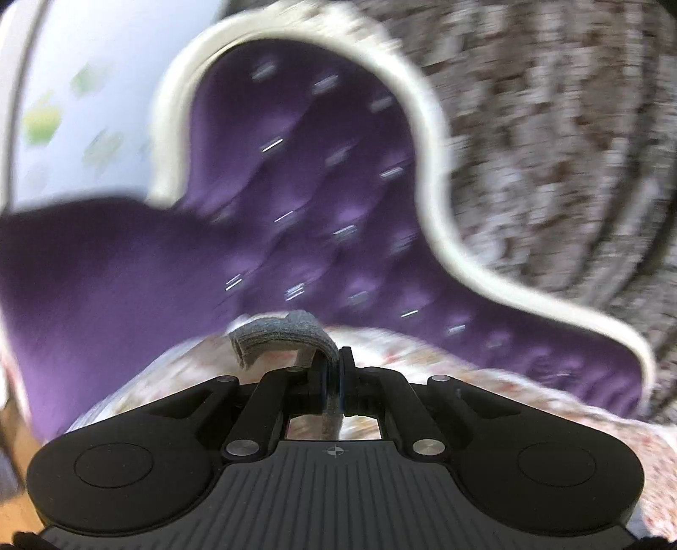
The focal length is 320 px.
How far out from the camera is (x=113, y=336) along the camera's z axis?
0.886 ft

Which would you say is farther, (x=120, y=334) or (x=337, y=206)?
(x=337, y=206)

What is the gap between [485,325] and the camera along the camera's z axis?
556 millimetres

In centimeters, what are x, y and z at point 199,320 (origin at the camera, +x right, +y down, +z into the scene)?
(-18.7, 5.2, 40.8)

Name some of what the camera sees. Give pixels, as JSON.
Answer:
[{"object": "grey sleeve cuff", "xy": [275, 334]}]

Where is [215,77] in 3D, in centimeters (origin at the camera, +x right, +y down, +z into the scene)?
(-16.5, -28.5, 34.7)

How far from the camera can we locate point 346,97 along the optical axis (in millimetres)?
440

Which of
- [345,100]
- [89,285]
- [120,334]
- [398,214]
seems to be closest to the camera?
[89,285]

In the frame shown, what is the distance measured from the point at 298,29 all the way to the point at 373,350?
541 mm

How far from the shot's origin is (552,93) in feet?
1.311

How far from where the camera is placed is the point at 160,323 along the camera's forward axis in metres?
0.336

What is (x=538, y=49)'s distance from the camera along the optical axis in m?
0.368

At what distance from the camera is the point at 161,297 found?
33.9 cm

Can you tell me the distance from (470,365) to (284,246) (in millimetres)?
421

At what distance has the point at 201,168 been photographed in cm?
39.2

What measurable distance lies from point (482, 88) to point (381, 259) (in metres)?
0.390

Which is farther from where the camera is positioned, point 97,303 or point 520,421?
point 97,303

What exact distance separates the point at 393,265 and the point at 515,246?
0.868 ft
